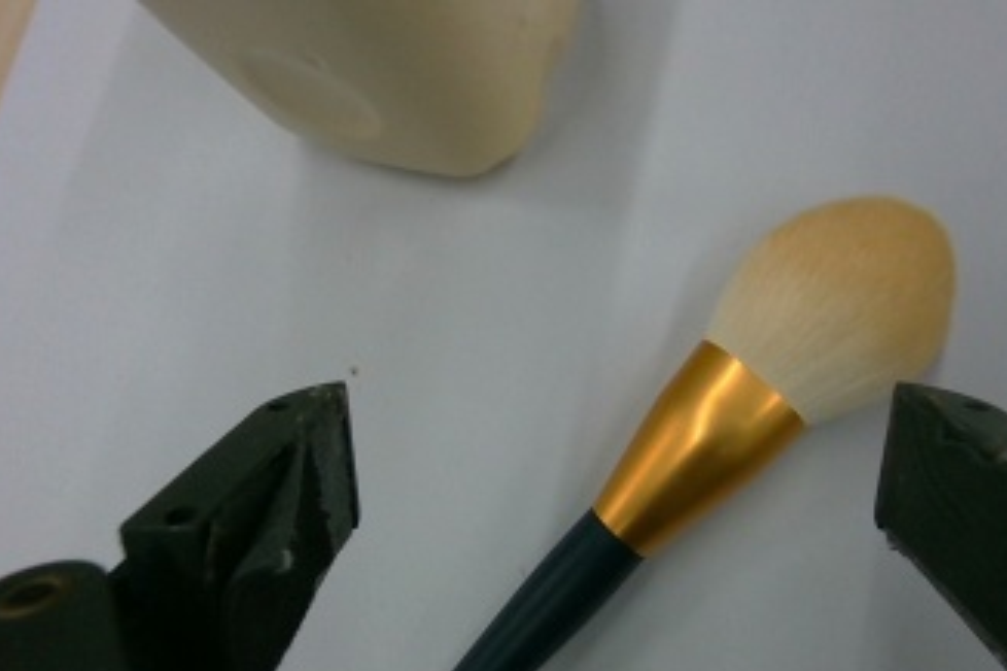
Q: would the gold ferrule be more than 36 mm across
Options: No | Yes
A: No
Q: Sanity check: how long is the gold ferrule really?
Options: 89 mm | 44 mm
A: 44 mm
